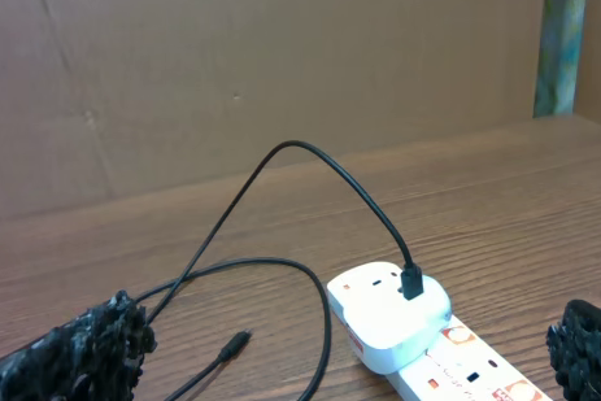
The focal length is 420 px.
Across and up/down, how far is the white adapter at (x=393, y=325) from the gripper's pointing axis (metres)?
0.022 m right / 0.129 m down
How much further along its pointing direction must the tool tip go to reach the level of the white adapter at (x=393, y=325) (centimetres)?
12.7 cm
